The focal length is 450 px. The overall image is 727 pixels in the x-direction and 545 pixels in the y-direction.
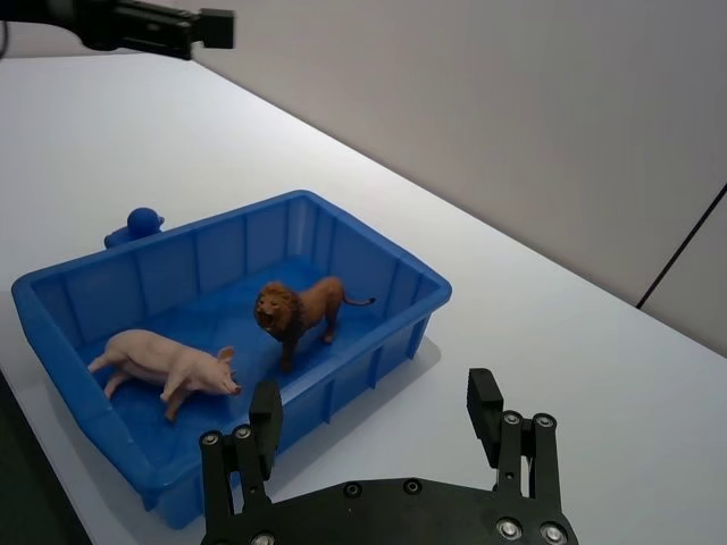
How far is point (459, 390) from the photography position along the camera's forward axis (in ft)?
1.163

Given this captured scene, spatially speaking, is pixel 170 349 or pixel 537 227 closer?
pixel 170 349

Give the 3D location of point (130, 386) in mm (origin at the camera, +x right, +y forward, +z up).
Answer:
(-160, 307, -79)

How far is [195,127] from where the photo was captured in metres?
0.651

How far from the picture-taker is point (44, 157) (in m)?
0.520

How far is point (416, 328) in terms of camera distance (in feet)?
1.131

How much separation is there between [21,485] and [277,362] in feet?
0.549

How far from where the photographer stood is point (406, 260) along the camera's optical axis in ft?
1.176

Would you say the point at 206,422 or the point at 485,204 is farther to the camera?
the point at 485,204

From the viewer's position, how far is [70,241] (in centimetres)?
41.8

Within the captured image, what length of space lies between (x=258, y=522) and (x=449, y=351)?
0.983 feet

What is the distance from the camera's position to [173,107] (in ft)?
2.264

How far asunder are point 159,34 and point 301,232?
0.741 feet

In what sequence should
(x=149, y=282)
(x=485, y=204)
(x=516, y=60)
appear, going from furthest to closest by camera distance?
(x=485, y=204), (x=516, y=60), (x=149, y=282)

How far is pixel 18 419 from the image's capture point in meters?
0.280

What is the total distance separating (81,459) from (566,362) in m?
0.378

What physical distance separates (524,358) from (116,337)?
0.324 metres

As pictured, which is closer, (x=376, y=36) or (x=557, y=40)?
(x=557, y=40)

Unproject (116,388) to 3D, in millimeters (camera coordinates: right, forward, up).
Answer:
(-167, 304, -79)

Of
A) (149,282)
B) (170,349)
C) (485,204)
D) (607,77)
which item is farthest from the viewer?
(485,204)

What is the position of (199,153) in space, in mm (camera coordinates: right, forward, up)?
(-214, 590, 158)

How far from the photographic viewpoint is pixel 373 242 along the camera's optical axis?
1.227ft

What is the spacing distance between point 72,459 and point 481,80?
52.7 centimetres
